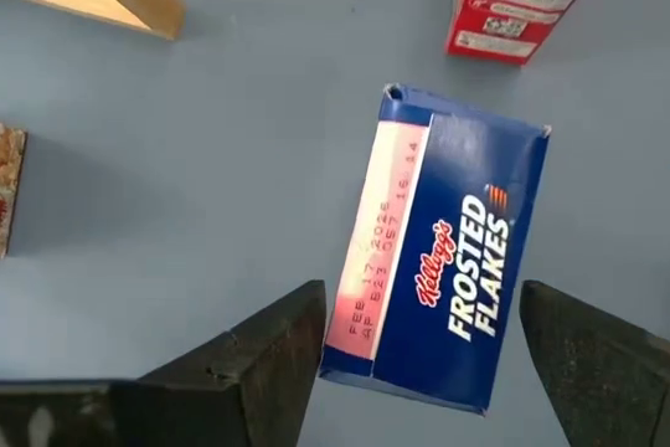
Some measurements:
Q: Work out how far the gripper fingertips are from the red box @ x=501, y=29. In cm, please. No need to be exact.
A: The red box @ x=501, y=29 is 13 cm away.
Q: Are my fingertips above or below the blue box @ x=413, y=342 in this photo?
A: The fingertips appear above the blue box @ x=413, y=342 in the photo.
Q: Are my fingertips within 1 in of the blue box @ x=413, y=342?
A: yes
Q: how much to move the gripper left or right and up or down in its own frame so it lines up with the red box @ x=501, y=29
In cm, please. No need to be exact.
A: It's 4 cm right and 8 cm up in the gripper's frame.
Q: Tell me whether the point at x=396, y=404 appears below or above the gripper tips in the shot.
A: The point at x=396, y=404 appears below the gripper tips in the shot.
